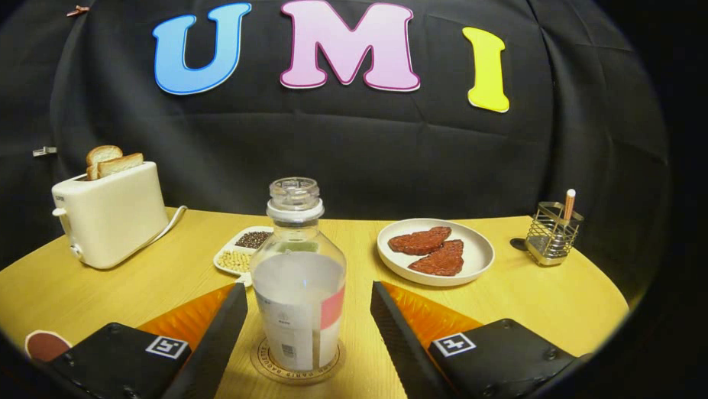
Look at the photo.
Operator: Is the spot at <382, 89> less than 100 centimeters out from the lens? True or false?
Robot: True.
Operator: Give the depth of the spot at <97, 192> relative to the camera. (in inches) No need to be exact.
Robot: 9
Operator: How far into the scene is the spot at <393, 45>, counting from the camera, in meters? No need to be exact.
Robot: 0.49
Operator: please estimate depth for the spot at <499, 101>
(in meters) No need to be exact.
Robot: 0.56
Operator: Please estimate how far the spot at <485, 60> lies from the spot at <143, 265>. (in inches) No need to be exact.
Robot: 37
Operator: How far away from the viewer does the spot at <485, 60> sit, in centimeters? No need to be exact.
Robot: 52
